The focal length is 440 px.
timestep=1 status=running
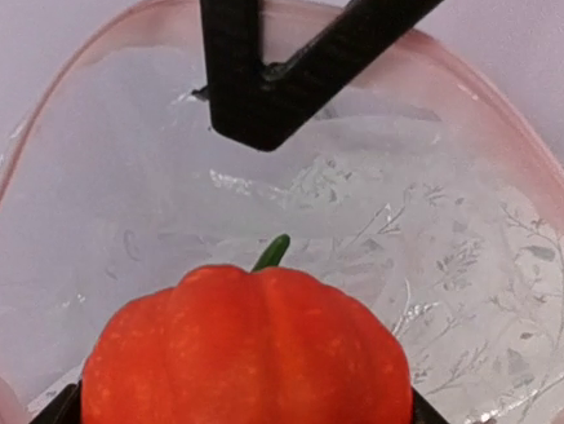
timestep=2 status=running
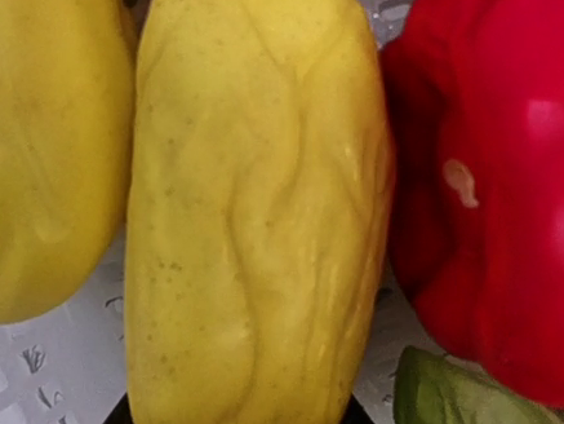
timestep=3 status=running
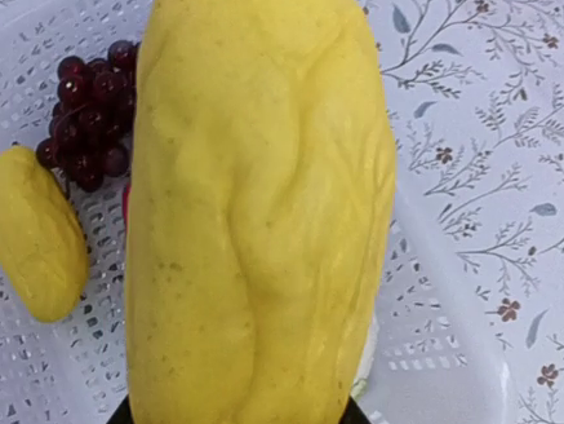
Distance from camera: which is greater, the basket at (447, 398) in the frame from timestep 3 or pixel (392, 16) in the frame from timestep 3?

Pixel (392, 16) in the frame from timestep 3.

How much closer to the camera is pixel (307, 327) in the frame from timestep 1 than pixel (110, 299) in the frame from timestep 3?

8.0 inches.

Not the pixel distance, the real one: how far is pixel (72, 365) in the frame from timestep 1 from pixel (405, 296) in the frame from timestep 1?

Approximately 17.9 inches.

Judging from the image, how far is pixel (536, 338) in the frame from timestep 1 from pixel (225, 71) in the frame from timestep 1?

Approximately 11.7 inches.

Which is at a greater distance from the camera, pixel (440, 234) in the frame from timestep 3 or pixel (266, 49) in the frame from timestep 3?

Pixel (440, 234) in the frame from timestep 3.

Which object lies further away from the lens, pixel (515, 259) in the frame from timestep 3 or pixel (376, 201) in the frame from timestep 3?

Pixel (515, 259) in the frame from timestep 3.

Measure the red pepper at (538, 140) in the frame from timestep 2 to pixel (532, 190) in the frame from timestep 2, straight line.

Approximately 0.2 inches.

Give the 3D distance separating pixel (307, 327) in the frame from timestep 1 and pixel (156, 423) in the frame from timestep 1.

Approximately 1.2 inches.

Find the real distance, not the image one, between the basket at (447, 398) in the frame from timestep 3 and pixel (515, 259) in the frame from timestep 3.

Approximately 5.6 inches.

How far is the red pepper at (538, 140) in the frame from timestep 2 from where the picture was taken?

Approximately 1.6 inches.

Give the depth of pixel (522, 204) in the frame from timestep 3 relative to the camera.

Approximately 12.0 inches.

